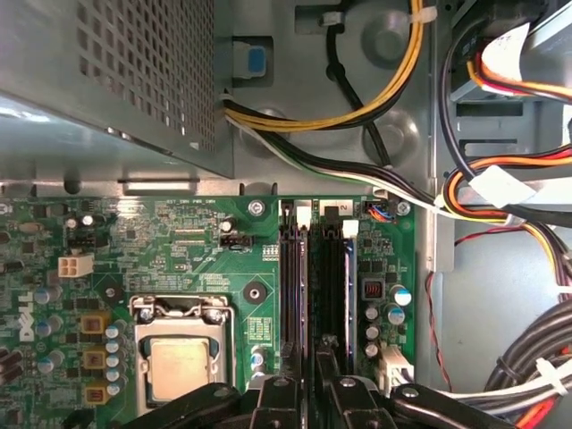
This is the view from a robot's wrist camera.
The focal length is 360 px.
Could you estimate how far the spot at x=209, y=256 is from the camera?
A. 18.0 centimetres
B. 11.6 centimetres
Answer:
A.
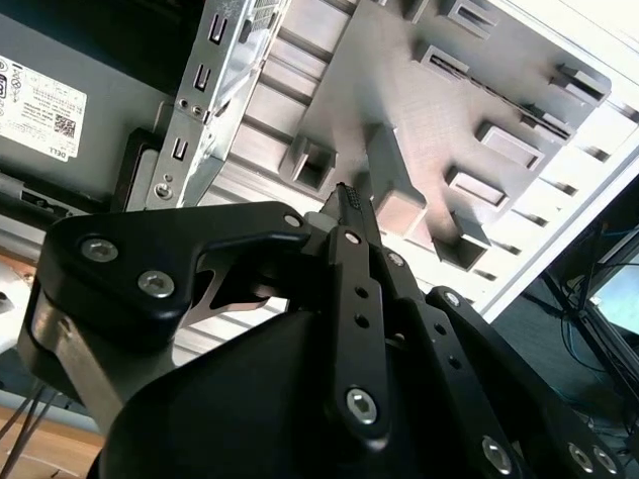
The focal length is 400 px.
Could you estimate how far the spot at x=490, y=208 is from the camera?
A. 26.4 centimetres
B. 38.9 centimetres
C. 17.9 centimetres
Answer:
B.
